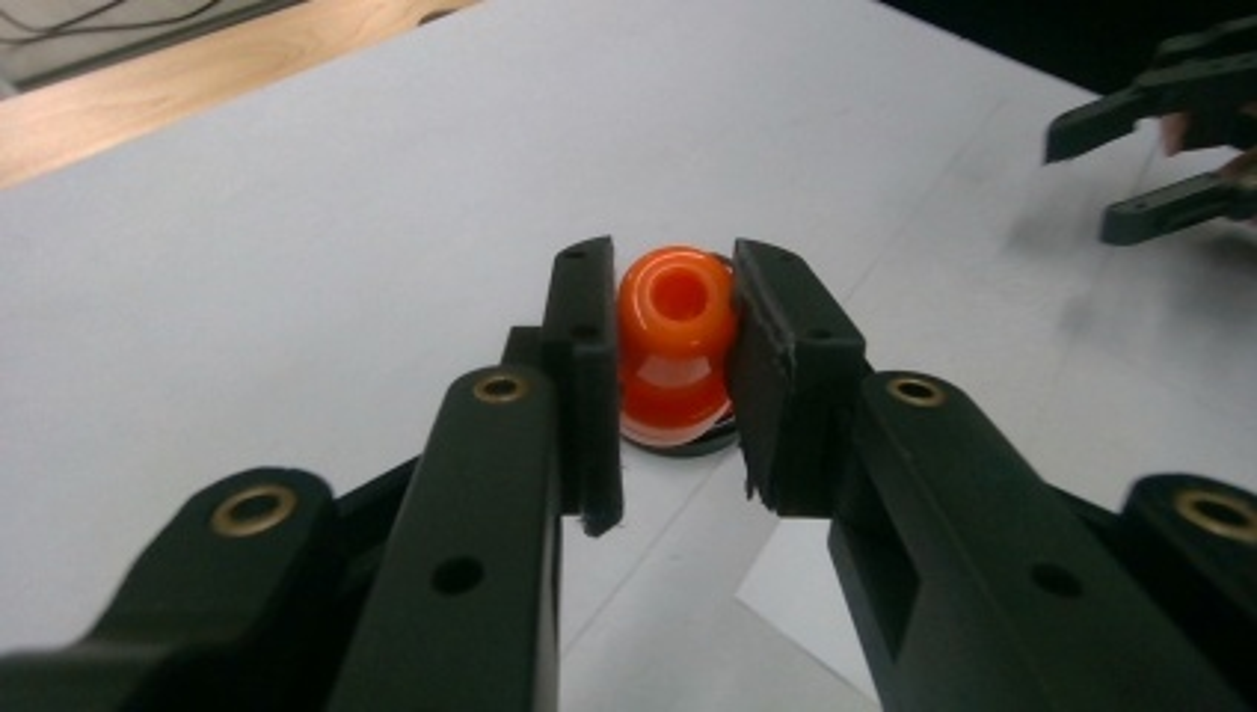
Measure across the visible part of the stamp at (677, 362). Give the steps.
Actual span ≈ 3.3 cm
Edges: (677, 247), (677, 443)
Span in the image = 443 - 247 = 196 px
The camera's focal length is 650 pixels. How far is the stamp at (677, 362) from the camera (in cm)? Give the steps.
Distance from the camera = focal length · actual span / span in the image = 650 · 3.3 / 196 = 10.9 cm
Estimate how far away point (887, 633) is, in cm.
6.9
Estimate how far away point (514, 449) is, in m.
0.066
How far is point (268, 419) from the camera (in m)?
0.218
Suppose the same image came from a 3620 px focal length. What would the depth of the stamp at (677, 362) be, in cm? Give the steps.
Distance from the camera = focal length · actual span / span in the image = 3620 · 3.3 / 196 = 60.9 cm
